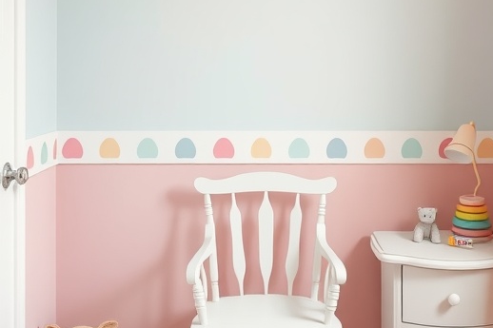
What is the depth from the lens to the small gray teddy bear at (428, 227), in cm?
257.2
